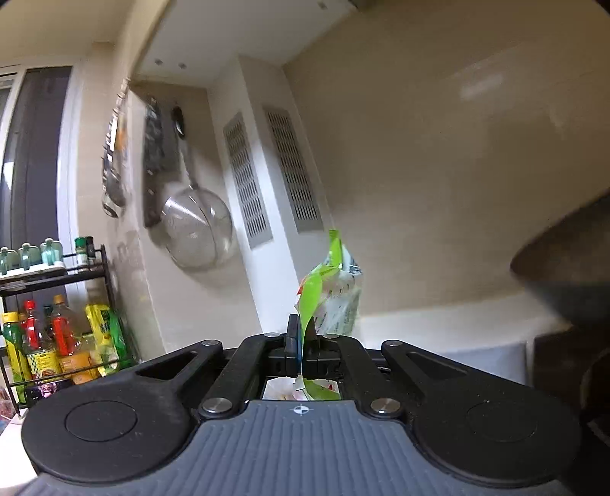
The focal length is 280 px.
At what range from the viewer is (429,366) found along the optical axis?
0.249 ft

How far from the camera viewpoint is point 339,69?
1.824 ft

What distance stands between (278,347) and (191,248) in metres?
0.48

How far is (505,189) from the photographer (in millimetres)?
379

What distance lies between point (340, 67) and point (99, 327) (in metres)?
0.89

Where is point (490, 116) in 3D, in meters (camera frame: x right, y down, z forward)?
(0.323, -0.240, 0.372)

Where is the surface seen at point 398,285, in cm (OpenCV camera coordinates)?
(19.0, 5.9, 54.5)

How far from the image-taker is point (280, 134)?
0.60 m

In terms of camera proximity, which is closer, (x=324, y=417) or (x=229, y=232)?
(x=324, y=417)

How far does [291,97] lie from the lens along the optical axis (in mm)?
659

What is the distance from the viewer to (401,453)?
1.60 inches

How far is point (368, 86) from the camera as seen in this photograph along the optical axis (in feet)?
1.71

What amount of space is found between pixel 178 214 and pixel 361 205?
0.37 m

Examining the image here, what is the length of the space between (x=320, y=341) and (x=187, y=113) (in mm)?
689

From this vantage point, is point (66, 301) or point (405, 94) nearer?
point (405, 94)

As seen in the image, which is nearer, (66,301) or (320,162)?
(320,162)

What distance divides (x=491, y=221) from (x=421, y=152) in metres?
0.18

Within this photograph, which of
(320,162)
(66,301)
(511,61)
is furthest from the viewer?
(66,301)

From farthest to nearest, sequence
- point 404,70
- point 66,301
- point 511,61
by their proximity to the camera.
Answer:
point 66,301 > point 404,70 > point 511,61

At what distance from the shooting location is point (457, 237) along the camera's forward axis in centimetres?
45.1

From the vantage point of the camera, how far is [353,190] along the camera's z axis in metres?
0.59

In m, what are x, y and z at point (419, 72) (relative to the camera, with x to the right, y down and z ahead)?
(0.228, -0.357, 0.440)

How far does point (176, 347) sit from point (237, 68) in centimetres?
64.0
